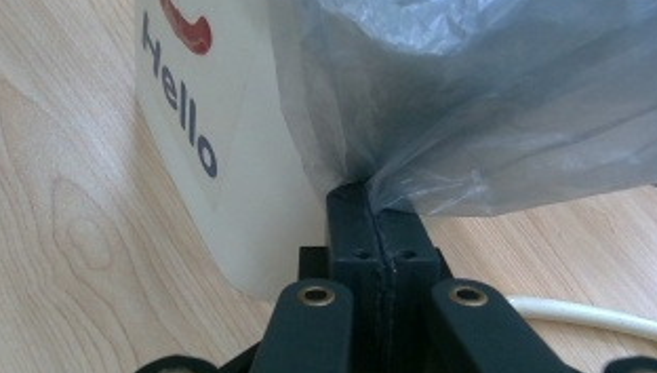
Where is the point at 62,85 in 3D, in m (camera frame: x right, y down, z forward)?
(-0.124, -0.047, 0.211)

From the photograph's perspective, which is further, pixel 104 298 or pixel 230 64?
pixel 104 298

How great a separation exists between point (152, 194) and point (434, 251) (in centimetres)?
15.1

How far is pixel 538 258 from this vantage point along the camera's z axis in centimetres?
26.8

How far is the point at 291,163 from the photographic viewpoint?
0.373 ft

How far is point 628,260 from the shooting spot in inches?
11.71

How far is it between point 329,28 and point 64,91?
0.586 ft

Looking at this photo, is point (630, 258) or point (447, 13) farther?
point (630, 258)

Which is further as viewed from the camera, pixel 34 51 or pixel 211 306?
pixel 34 51

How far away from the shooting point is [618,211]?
32.0 centimetres

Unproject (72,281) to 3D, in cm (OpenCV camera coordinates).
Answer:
(-9.6, 3.6, 17.0)

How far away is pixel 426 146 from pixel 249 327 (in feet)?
0.408

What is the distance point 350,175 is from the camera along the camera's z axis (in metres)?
0.108

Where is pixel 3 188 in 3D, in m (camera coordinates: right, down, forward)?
(-0.128, 0.001, 0.178)

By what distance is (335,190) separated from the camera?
0.112 meters

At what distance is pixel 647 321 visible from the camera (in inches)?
10.08

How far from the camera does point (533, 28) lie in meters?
0.076

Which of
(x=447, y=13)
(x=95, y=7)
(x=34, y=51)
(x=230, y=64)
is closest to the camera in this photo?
(x=447, y=13)

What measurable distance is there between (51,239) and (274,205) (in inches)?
3.92

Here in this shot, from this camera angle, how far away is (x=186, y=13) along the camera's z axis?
12.6cm

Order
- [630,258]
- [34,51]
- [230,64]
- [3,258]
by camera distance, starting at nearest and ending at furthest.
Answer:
1. [230,64]
2. [3,258]
3. [34,51]
4. [630,258]

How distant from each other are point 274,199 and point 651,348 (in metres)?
0.256

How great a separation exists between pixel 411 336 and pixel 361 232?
0.069ft
